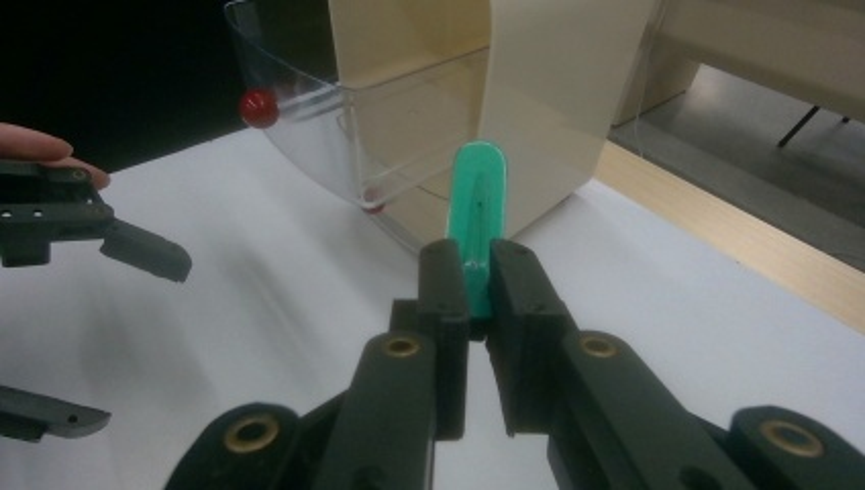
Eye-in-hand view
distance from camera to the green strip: 0.12 meters.
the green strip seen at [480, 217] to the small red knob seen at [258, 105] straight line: 0.12 meters.
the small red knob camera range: 0.19 meters.
